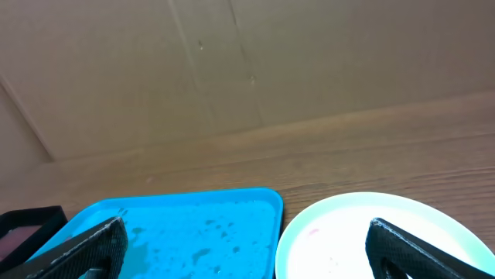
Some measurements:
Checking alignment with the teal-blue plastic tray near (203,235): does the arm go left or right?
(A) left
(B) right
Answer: (A)
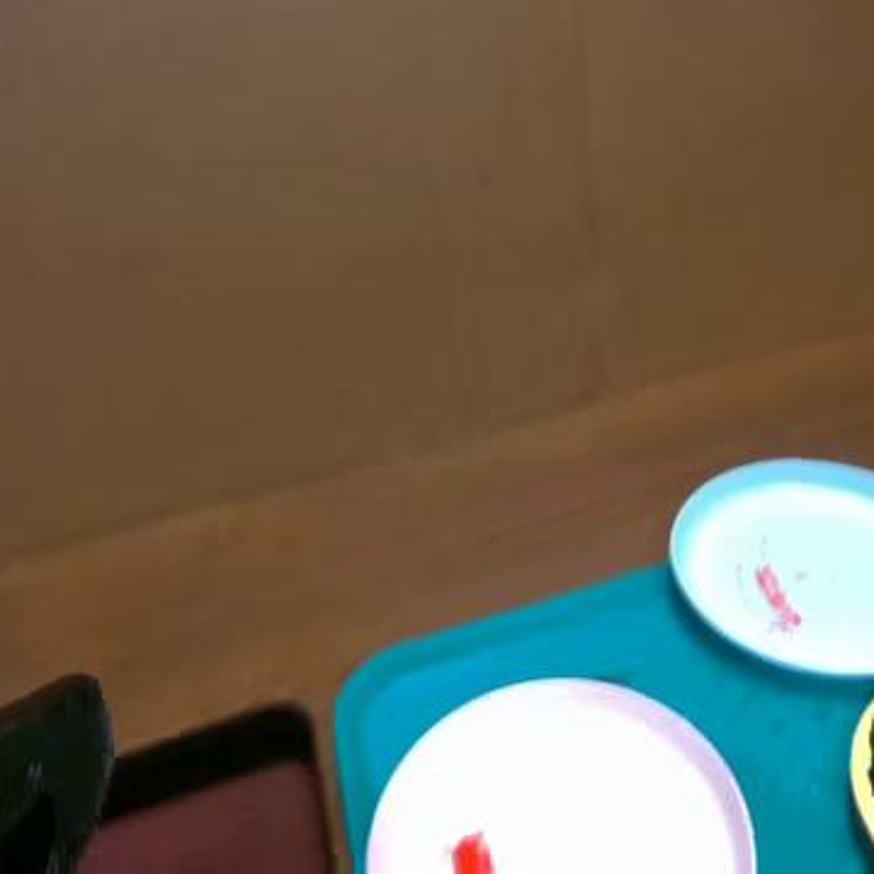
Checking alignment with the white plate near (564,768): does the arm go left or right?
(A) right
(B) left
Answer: (A)
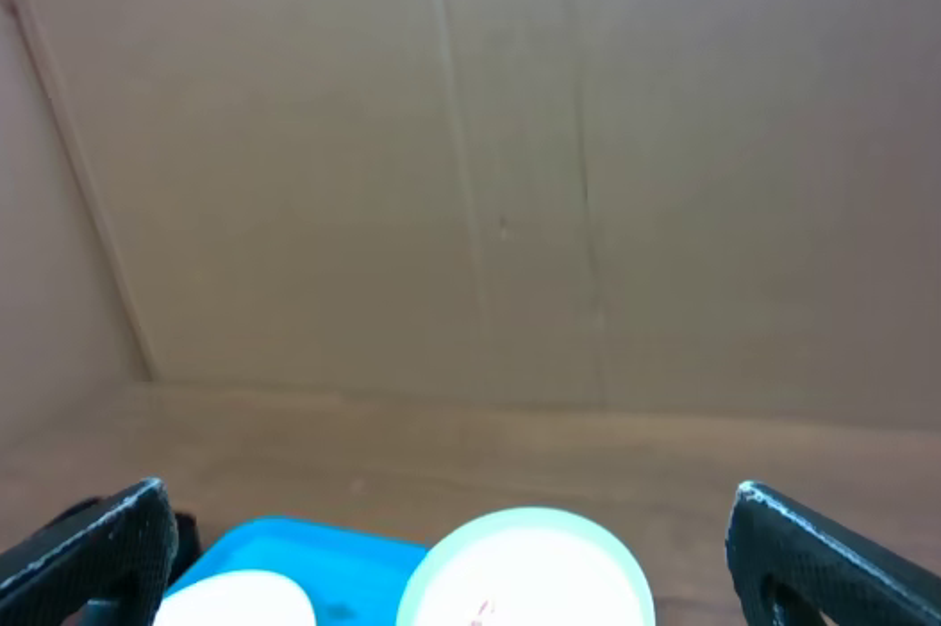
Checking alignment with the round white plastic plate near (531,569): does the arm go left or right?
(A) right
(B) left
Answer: (A)
